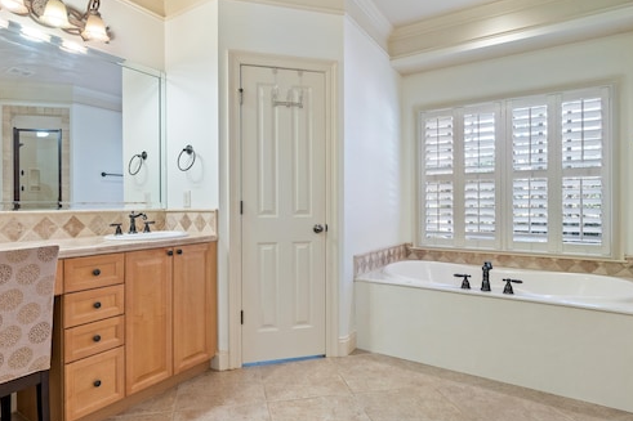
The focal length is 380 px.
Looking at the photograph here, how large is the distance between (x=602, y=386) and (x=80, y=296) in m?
2.74

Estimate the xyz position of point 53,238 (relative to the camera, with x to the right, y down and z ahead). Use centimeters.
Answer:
(-151, 16, 210)

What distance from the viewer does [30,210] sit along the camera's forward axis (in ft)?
6.62

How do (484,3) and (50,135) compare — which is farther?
(484,3)

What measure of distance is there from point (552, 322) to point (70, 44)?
3272 millimetres

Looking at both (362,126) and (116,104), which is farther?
(362,126)

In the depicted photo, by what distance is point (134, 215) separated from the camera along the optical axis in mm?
2468

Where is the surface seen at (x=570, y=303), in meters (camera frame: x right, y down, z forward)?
(1.45, 0.53, 2.26)

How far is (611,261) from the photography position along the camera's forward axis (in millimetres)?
3052

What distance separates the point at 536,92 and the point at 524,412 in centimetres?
250

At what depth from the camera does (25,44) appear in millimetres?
1990

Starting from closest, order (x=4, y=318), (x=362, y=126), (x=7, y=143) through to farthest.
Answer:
(x=4, y=318), (x=7, y=143), (x=362, y=126)

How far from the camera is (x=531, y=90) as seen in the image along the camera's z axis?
3.28m

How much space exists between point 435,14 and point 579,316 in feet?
8.18

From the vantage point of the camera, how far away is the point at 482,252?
3.49 meters

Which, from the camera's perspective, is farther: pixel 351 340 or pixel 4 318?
pixel 351 340

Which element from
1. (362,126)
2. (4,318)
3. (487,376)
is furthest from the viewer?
(362,126)

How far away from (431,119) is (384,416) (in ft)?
8.95

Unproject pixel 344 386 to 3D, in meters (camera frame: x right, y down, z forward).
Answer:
(0.17, 1.06, 2.31)

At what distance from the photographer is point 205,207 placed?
2519mm

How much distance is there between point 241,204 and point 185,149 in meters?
0.56

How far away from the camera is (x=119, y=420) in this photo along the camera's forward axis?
6.22 ft

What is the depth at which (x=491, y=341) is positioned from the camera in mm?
2463
